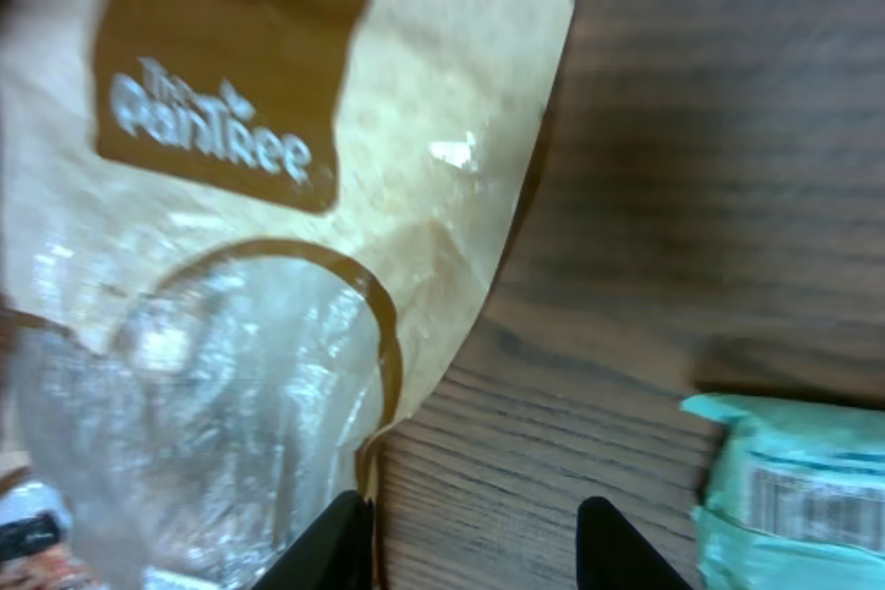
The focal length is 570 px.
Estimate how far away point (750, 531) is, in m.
0.117
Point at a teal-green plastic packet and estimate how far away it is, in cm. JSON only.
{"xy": [878, 513], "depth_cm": 10.4}
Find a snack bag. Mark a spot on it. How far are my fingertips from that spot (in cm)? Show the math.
Where the fingertips would meet: pixel (490, 524), depth ≈ 9.5 cm
Snack bag: pixel (260, 152), depth ≈ 13.6 cm
Ahead = object depth − fingertip depth = 13.6 − 9.5 = 4.1 cm
Right of the fingertips ≈ -5.5 cm
Down from the fingertips ≈ -7.4 cm
Distance = √(ahead² + right² + down²) = √(4.1² + (-5.5)² + (-7.4)²) = 10.1 cm
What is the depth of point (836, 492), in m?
0.107
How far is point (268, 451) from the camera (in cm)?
14.5
